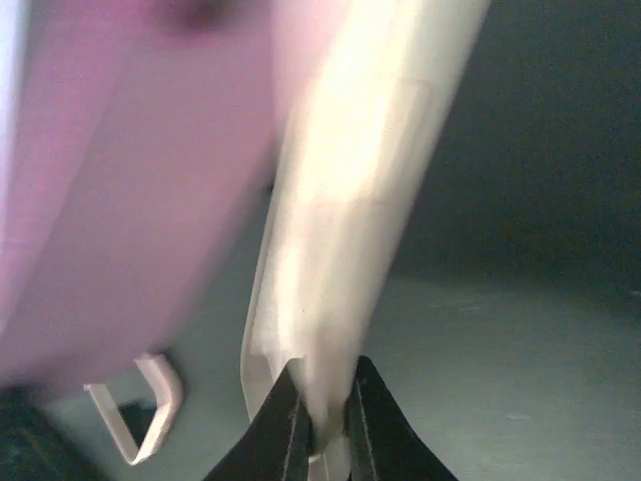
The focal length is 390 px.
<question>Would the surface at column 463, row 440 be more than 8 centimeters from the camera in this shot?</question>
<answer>Yes.</answer>
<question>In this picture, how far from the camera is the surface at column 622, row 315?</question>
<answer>13.3 centimeters.</answer>
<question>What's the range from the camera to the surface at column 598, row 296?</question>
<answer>13.7 centimeters.</answer>
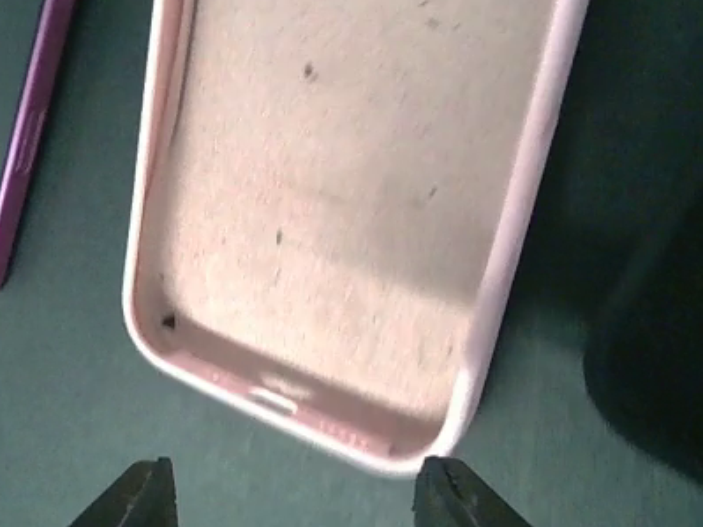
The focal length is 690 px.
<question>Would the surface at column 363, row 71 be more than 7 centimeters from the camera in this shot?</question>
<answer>Yes.</answer>
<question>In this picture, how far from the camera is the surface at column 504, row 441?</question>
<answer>12.7 centimeters.</answer>
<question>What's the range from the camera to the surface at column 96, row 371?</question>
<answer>16.6 centimeters.</answer>
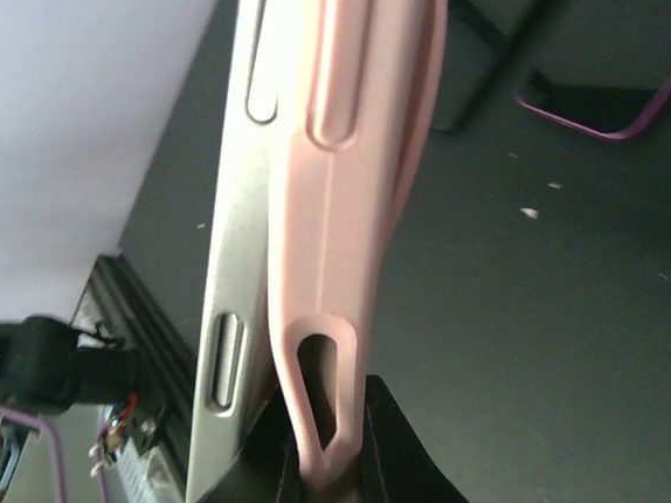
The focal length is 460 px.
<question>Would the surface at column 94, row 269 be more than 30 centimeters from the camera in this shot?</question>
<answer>Yes.</answer>
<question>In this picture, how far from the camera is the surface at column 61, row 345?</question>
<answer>43.6 centimeters.</answer>
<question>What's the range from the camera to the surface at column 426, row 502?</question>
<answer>5.2 centimeters.</answer>
